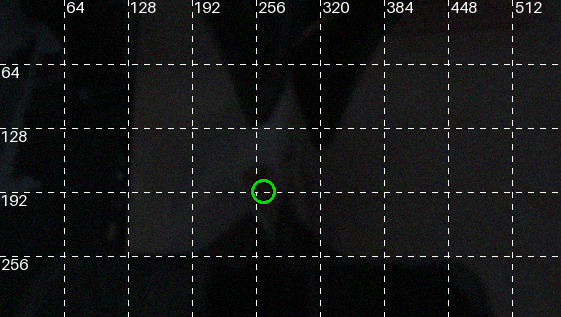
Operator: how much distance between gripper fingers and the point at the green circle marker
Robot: 1.4 inches.
